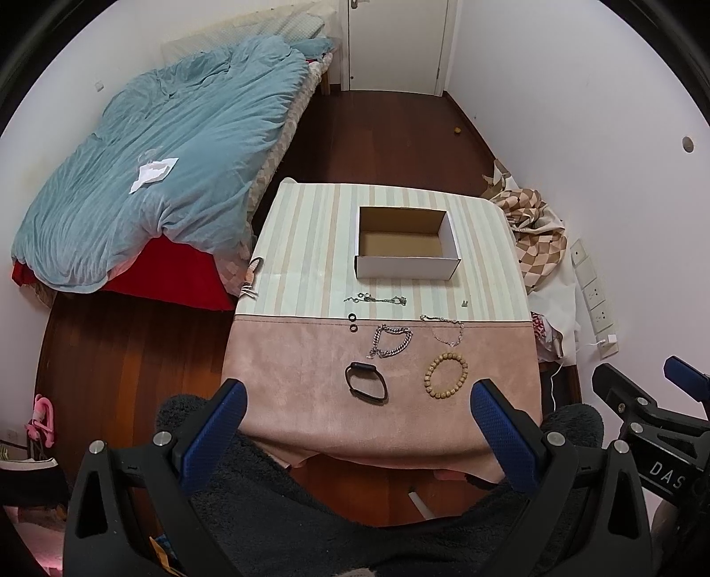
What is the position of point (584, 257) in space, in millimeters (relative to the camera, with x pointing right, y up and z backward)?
(835, 161, -730)

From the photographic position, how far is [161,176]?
0.42 m

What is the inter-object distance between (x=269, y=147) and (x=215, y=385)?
30.45 inches

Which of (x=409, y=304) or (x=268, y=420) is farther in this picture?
(x=409, y=304)

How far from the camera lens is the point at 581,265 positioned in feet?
2.46

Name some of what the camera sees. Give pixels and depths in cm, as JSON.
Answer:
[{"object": "cardboard box", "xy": [406, 266], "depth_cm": 46.9}]

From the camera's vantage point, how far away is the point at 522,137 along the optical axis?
100.2 cm

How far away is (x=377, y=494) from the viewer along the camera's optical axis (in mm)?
672

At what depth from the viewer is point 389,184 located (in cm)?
127.5

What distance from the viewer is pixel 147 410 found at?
2.444 ft

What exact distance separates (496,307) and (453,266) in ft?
0.41

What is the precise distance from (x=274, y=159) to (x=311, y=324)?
0.56m

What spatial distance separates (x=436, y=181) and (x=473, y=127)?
0.77 meters

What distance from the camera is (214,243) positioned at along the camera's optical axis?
0.50m

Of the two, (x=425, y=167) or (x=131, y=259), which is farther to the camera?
(x=425, y=167)

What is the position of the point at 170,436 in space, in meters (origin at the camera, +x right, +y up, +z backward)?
(-0.059, -0.043, -0.063)

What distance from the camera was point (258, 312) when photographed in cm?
47.0
